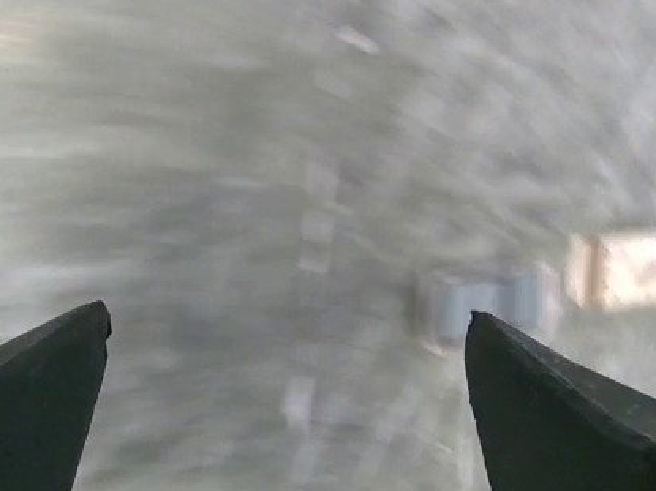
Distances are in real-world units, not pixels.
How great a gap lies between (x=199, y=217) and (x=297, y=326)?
0.186 ft

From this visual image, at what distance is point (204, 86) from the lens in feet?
0.685

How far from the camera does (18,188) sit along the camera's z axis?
7.52 inches

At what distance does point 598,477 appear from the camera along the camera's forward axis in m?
0.084

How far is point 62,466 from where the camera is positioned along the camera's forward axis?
0.123 meters

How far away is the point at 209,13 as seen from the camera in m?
0.206

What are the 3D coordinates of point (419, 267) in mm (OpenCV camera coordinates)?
(37, 9, 254)

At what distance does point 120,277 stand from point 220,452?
3.06 inches

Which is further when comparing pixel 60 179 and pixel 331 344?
pixel 331 344

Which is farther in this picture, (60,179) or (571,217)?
(571,217)

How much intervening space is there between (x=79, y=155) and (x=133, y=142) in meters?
0.018

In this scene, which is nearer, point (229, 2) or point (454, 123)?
point (229, 2)

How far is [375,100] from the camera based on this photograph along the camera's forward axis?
0.769 feet

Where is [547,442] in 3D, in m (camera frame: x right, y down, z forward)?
(0.036, 0.032, 0.101)

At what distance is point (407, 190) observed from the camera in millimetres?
246

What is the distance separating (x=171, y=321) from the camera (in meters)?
0.217

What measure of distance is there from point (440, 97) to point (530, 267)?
8.2cm

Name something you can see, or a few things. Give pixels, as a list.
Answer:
- tray [489, 303]
